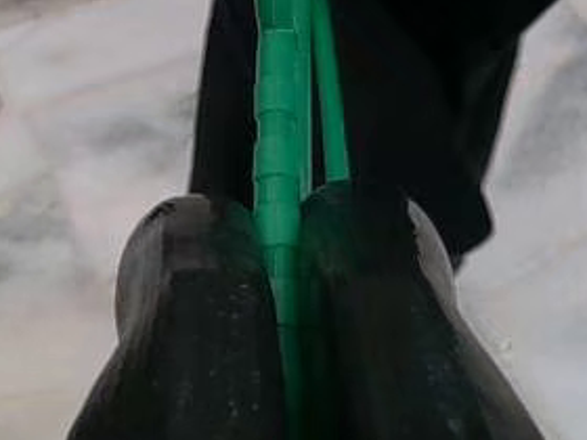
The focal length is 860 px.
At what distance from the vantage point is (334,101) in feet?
0.497

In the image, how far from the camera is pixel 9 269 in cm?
90.3

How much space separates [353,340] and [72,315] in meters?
0.852

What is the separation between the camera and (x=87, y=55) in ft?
3.248

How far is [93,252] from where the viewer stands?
90.4 cm

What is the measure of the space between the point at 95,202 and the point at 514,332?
0.455 m

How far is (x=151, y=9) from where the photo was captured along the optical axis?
1.006 m

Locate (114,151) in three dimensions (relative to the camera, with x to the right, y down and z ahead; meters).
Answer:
(-0.202, -0.076, 0.943)

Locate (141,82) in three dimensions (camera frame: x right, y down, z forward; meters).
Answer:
(-0.176, -0.159, 0.972)

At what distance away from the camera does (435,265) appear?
0.080 m

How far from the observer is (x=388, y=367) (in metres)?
0.066

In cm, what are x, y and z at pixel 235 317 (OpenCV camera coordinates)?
(-0.5, 0.8, 6.8)

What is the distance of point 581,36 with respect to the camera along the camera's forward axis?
0.973 meters

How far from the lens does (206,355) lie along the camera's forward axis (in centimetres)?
6.4
